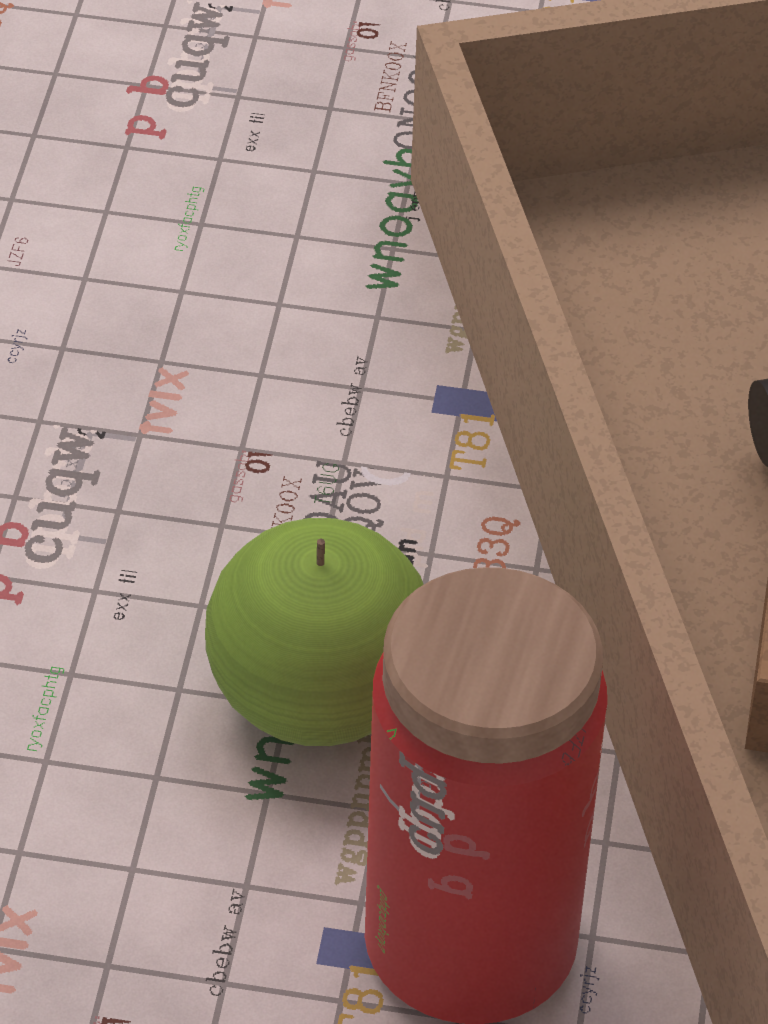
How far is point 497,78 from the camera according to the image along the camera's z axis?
1.167m

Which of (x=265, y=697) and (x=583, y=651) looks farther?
(x=265, y=697)

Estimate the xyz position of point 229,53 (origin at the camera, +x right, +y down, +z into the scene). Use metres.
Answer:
(-0.060, -0.180, 1.257)

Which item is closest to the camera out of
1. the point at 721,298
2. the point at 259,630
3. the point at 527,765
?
the point at 527,765

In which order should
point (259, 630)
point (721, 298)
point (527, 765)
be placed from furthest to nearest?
point (721, 298)
point (259, 630)
point (527, 765)

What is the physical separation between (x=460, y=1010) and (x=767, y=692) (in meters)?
0.145

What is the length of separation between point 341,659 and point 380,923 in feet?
0.283

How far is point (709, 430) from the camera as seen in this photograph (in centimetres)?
112.6

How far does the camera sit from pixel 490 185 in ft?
3.612

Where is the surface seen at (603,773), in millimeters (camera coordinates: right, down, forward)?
(70, 84, 1030)

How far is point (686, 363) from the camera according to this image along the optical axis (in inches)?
45.16

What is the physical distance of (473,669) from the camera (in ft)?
2.858

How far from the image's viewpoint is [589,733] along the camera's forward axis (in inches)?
34.67

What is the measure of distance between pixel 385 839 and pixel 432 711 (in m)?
0.068

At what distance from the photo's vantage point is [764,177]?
121.3 centimetres

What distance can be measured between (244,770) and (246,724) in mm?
19

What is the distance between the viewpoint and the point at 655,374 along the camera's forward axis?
3.751 ft

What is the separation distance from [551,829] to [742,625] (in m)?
0.195

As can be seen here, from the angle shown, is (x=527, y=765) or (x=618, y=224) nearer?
(x=527, y=765)

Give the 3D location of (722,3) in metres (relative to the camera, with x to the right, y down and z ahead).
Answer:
(0.123, -0.185, 1.168)

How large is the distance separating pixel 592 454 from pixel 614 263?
0.177 m

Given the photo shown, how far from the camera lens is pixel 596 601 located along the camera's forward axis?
1.027 meters
